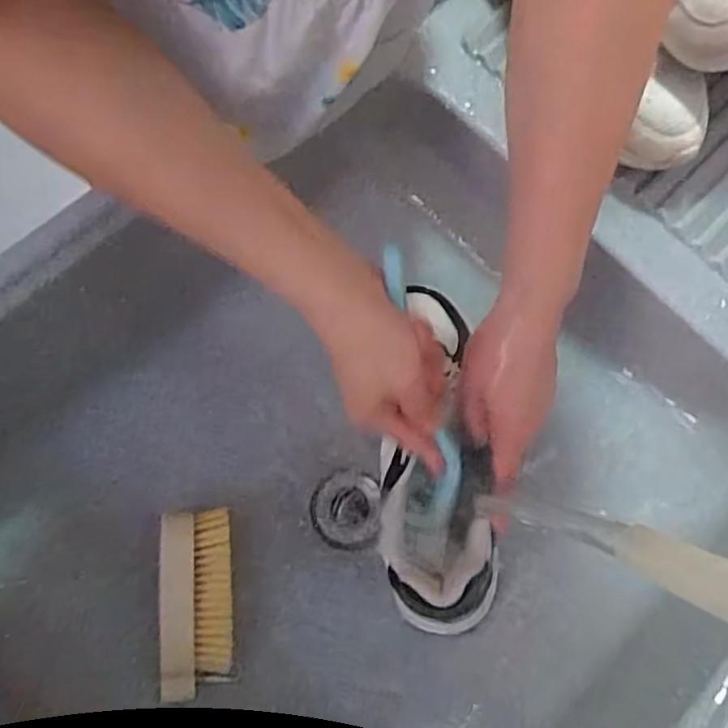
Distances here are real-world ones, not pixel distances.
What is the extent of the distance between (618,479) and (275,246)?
13.85 inches

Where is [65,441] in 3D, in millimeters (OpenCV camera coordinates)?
(-238, 62, 511)

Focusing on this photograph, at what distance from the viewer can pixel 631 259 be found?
49.1cm

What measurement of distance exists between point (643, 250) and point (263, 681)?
440 mm

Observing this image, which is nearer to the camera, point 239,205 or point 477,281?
point 239,205

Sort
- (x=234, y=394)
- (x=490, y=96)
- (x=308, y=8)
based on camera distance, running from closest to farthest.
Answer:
(x=308, y=8) → (x=490, y=96) → (x=234, y=394)

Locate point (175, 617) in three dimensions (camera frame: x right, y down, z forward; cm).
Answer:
(-13.7, 18.4, 46.6)

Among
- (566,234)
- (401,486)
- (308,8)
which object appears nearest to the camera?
(308,8)

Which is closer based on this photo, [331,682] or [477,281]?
[331,682]

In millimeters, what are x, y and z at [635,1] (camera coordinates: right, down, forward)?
(130, -174, 308)

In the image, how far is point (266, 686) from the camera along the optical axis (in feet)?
1.617

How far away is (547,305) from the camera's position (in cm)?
39.9

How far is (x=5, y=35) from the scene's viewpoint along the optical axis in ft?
0.898

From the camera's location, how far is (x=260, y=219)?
13.42 inches

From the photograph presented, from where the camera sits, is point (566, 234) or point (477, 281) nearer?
point (566, 234)

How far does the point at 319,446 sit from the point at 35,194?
170.4 cm

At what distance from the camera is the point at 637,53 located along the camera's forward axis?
325 mm

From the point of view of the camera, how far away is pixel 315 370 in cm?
57.9

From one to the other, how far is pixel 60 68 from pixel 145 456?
0.335 meters

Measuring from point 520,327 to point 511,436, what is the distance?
75 millimetres

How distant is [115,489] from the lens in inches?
21.20

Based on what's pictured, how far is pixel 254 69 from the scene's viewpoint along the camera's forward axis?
1.136 ft

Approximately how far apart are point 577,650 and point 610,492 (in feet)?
0.416
